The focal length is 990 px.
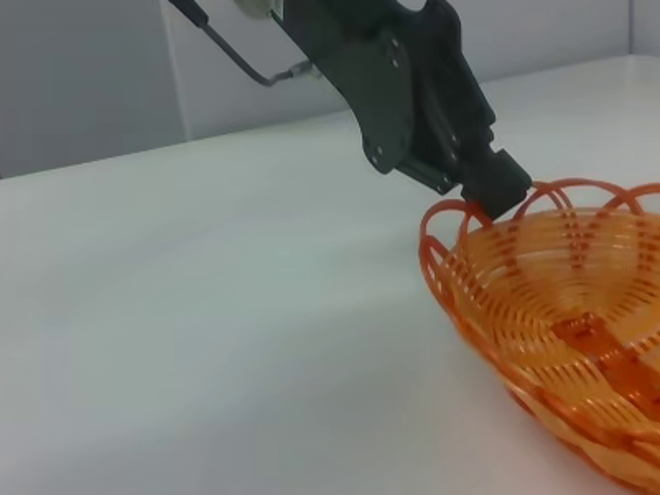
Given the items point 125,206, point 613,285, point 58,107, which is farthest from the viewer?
point 58,107

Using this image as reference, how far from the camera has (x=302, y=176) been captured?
26.30 inches

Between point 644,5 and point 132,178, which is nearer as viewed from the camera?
point 132,178

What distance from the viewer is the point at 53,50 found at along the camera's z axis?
3.513ft

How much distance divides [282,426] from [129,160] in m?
0.448

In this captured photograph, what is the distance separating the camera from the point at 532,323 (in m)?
0.386

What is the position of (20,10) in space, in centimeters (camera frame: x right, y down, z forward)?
(-32.4, -24.8, 105.2)

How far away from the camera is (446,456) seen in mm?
340

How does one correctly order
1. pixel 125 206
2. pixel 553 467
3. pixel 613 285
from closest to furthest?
pixel 553 467
pixel 613 285
pixel 125 206

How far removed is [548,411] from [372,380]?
104mm

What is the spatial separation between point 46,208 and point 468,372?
389mm

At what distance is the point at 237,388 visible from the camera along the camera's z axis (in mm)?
402

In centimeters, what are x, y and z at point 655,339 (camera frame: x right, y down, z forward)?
(11.8, 3.4, 36.8)

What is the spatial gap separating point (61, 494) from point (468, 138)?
0.207 meters

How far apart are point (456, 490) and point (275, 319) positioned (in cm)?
16.1

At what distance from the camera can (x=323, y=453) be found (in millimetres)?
350

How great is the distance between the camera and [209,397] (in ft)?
1.310

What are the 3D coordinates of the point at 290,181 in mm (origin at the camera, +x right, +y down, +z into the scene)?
(-26, -44, 663)

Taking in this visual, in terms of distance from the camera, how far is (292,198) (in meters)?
0.628

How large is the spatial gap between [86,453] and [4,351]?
116 mm

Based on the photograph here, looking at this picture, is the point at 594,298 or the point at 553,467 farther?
the point at 594,298

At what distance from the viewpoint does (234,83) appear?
0.804 metres

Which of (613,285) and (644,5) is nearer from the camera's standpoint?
(613,285)
